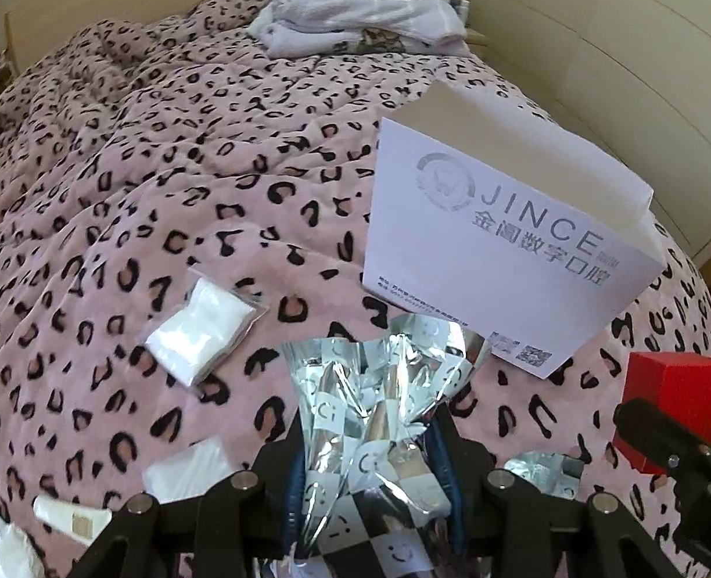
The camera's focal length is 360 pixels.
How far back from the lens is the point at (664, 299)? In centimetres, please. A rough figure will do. 36 cm
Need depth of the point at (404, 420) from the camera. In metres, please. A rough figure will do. 0.09 m
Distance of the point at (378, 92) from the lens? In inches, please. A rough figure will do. 23 in
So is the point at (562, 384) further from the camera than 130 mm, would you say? Yes
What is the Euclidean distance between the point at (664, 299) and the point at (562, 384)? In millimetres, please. 253 mm
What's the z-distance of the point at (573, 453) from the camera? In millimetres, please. 269 mm
